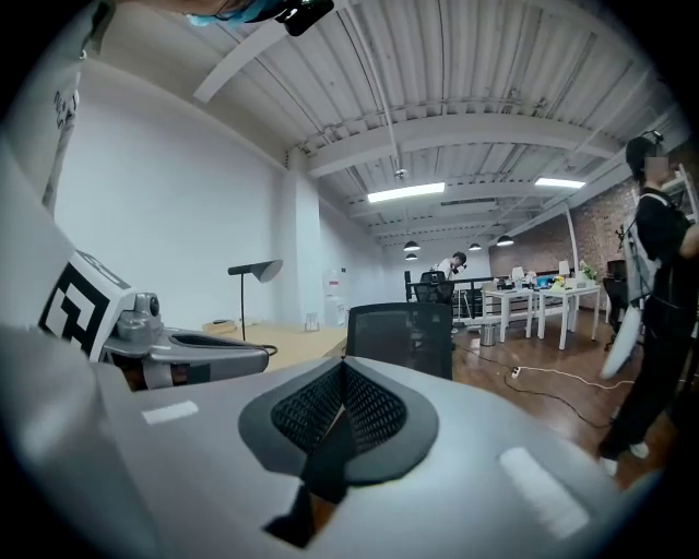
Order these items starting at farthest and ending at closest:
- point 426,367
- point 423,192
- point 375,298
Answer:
point 375,298
point 423,192
point 426,367

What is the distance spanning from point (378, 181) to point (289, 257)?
233.9 cm

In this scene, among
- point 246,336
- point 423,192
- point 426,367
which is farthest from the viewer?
point 423,192

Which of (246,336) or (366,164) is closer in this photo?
(246,336)

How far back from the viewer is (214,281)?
115.9 centimetres

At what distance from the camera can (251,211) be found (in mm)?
1529

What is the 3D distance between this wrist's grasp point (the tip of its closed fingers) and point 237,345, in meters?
0.11

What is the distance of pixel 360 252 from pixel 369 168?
2.32 metres

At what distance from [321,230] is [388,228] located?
2.69 meters

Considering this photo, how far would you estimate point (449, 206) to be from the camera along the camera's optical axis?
10.943 ft

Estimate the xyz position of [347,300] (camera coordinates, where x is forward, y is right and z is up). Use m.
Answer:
(3.541, 0.009, -0.520)

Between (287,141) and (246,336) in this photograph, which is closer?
(246,336)

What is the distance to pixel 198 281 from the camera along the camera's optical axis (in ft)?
3.38

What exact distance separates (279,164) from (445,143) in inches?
80.02

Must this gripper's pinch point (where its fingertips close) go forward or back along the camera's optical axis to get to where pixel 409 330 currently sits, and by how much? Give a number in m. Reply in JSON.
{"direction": "forward", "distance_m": 0.587}

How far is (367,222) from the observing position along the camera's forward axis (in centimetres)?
474.8

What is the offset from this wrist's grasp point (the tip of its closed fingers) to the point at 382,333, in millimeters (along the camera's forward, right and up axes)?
(635, 173, -214)

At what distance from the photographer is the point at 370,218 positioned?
14.870 ft

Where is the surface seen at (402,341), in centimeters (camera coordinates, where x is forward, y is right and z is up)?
(68.9, 24.6, -28.8)

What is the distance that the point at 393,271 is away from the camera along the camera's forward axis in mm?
5054

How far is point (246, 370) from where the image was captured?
12.2 cm

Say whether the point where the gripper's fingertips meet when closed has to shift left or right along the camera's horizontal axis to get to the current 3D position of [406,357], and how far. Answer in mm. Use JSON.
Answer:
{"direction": "right", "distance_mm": 266}

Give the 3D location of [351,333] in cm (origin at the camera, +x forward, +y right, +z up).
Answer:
(80.2, 1.9, -28.5)

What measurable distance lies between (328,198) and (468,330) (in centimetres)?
365.1

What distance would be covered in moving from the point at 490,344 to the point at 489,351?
0.21 metres

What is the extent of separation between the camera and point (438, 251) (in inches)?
179.69
